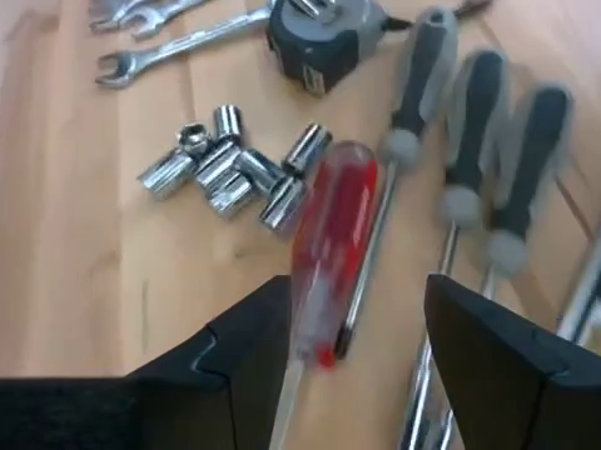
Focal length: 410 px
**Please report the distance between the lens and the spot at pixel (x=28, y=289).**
20.7 cm

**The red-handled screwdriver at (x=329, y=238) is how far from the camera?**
17.3 cm

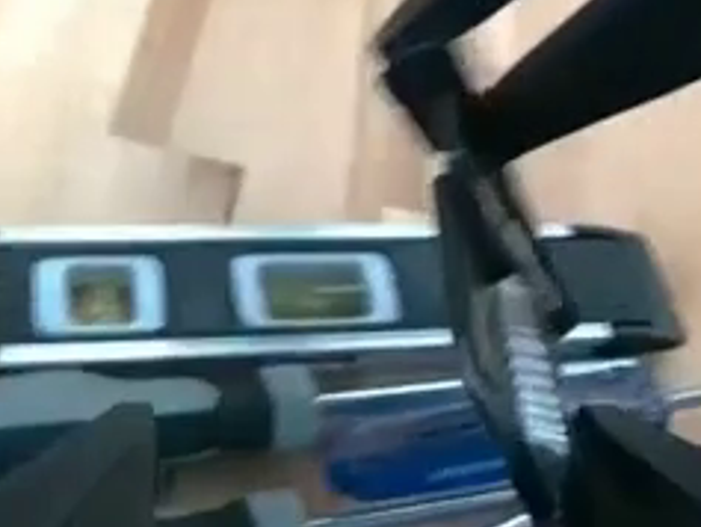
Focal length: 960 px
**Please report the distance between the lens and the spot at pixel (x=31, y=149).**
27.6 cm

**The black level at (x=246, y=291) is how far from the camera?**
25.3 cm

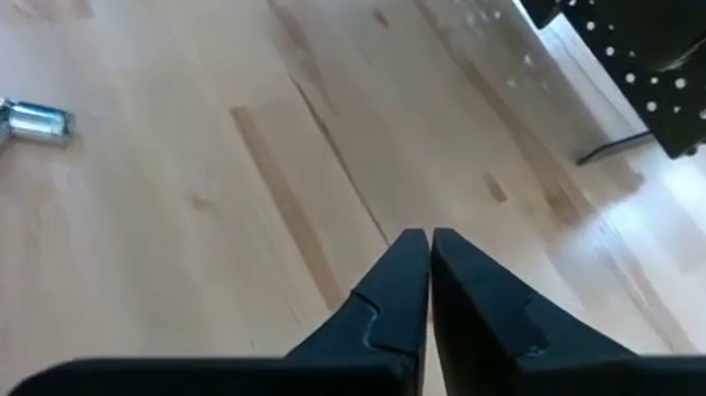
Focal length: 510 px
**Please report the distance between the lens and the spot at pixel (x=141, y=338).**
22.0 cm

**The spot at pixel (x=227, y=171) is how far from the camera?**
26.5 cm

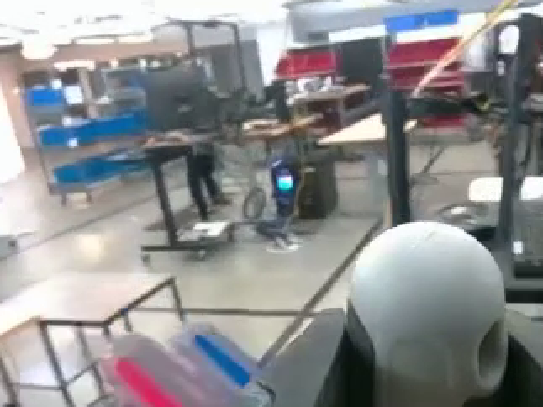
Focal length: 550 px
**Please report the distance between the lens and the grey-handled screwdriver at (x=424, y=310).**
8.3 cm

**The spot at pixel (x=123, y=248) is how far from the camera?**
498.4 cm

